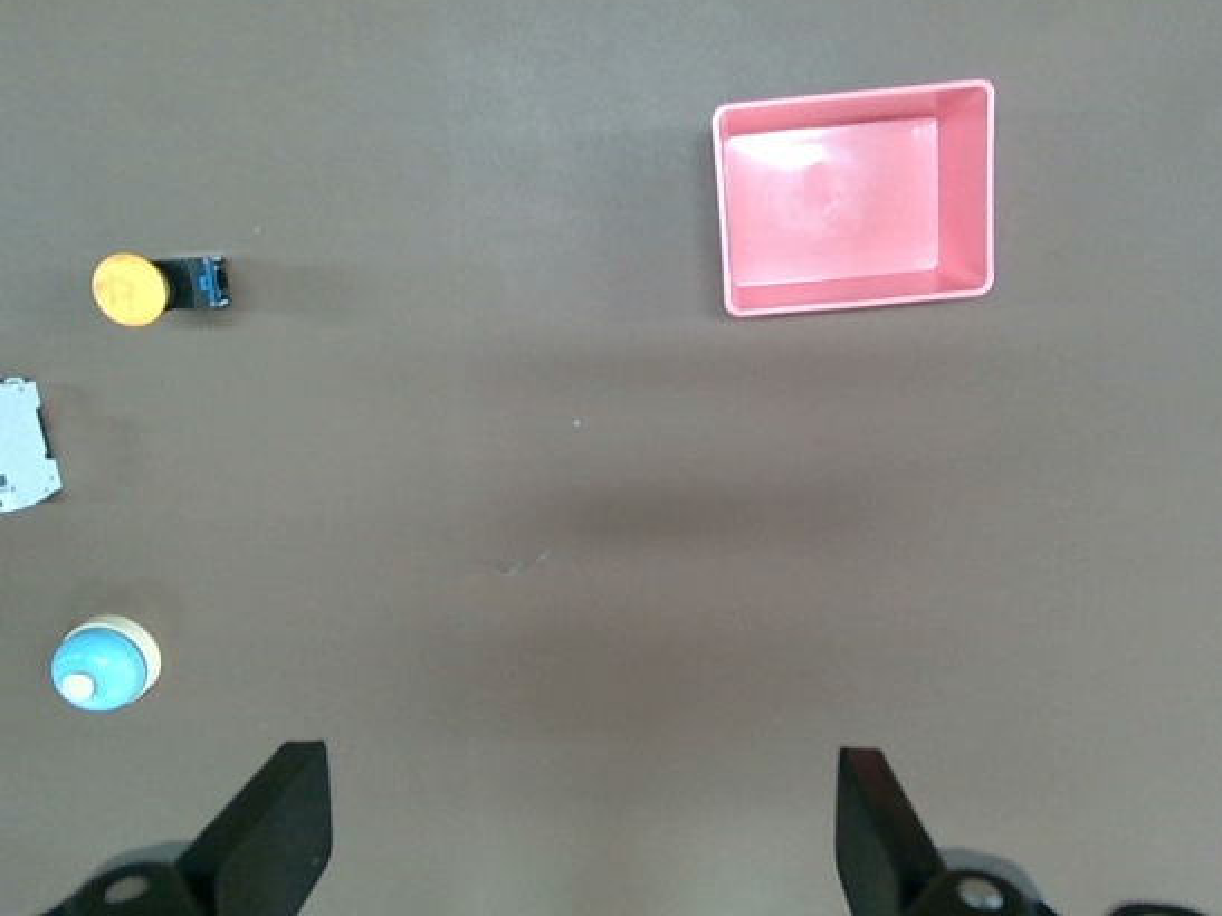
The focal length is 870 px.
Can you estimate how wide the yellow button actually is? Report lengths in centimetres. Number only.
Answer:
4.0
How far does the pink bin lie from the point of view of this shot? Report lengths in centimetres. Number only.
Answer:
51.4
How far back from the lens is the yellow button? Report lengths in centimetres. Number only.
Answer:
45.9
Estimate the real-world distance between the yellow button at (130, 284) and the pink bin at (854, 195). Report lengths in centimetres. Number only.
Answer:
40.8
